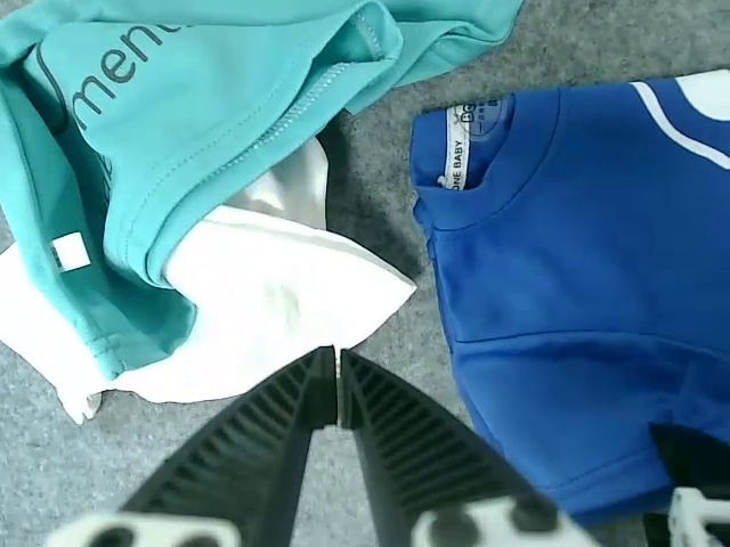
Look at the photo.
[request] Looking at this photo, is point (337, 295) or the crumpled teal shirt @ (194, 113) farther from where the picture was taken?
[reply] Point (337, 295).
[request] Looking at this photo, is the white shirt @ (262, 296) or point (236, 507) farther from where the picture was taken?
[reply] The white shirt @ (262, 296).
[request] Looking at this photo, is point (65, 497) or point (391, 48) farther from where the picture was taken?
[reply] Point (65, 497).
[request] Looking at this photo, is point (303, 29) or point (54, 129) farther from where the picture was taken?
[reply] Point (54, 129).
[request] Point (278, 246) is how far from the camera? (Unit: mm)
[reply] About 210 mm.
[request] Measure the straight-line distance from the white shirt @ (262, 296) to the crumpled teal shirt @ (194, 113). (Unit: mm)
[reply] About 78 mm.
